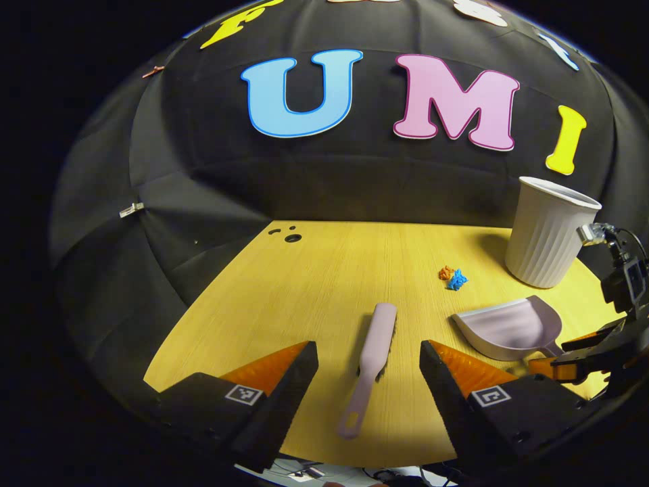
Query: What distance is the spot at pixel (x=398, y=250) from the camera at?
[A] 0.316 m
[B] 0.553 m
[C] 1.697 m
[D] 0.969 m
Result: B
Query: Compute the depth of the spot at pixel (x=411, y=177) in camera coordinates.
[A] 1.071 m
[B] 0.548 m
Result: B
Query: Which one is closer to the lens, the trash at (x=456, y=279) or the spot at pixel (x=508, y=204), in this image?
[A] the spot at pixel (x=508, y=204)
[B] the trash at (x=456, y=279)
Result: B
